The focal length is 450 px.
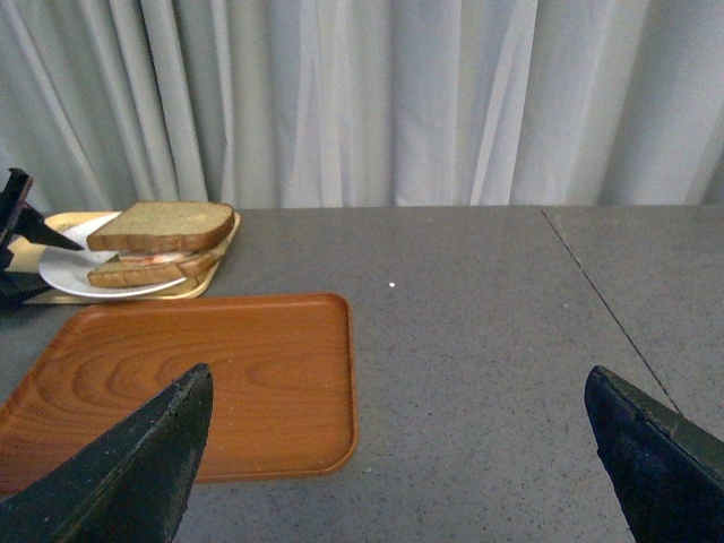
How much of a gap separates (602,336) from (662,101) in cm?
39.5

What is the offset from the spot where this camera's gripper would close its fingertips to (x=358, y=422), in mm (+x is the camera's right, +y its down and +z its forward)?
(-12, 100, 278)

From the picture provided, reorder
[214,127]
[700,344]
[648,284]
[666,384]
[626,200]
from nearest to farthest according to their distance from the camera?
[666,384] → [700,344] → [648,284] → [214,127] → [626,200]

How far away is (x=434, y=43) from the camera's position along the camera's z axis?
1.875ft

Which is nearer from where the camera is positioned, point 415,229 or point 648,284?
point 648,284

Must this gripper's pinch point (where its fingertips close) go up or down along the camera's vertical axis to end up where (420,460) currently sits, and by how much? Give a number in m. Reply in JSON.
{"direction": "down", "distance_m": 0.121}

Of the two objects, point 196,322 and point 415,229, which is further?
point 415,229

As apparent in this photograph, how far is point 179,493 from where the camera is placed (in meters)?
0.085

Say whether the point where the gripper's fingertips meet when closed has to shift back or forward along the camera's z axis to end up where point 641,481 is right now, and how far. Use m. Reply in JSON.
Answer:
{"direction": "back", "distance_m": 0.019}

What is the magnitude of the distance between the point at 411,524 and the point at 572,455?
14.3 cm

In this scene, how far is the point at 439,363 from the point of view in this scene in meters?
0.436

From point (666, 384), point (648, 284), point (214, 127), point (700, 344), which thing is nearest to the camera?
point (666, 384)

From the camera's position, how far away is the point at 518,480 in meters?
0.335

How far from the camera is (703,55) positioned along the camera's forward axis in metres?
0.588

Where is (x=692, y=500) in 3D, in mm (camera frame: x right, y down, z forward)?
(53, 36, 71)

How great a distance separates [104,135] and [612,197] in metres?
0.816

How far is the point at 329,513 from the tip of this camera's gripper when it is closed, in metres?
0.262

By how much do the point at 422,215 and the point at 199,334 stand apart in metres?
0.385

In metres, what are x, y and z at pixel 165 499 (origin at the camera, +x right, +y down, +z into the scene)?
(-0.035, 0.040, 0.080)

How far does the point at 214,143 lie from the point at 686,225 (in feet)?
2.387

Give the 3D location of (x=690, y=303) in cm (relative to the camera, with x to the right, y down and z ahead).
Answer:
(37.9, 3.1, 51.5)

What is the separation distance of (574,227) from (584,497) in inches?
17.54

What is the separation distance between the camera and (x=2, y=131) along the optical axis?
0.669m

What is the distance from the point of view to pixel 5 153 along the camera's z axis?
68.5 cm

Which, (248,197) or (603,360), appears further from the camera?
(248,197)

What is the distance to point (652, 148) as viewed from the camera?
0.669 metres

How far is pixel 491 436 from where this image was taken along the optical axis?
36.8 cm
